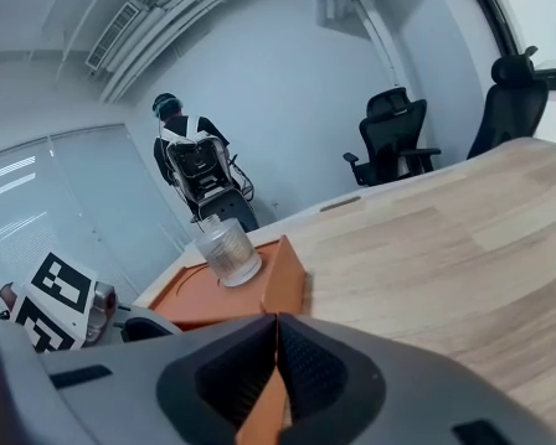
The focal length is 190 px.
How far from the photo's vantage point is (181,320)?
21.8cm

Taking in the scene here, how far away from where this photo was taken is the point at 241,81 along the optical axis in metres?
1.749

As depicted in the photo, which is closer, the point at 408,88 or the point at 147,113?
the point at 408,88

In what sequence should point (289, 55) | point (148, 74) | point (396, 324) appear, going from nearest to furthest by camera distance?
1. point (396, 324)
2. point (289, 55)
3. point (148, 74)

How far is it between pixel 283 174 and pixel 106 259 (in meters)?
2.160

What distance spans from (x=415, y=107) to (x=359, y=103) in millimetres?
833

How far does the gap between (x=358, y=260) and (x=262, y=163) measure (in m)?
2.007

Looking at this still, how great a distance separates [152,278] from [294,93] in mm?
2602

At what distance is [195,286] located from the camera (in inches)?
11.56

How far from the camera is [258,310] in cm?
18.5

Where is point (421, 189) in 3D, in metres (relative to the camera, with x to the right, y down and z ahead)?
(0.336, -0.078, 0.376)

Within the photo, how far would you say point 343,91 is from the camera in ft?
5.229

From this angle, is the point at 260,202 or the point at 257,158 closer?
the point at 257,158

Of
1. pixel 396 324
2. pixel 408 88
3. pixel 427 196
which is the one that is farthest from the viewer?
pixel 408 88

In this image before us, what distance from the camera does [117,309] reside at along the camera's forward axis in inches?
6.63

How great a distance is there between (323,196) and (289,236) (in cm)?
176.9

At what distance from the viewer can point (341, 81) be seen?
5.095 ft

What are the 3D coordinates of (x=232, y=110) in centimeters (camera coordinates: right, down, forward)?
(-51.2, -127.0, 191.2)

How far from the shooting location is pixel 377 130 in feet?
3.455

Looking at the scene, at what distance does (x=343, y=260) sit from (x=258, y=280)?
0.148 metres

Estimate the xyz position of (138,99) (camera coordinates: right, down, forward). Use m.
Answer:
(-1.990, -1.756, 2.014)

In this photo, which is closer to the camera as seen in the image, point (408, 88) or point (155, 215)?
point (408, 88)

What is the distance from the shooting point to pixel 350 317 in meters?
0.202
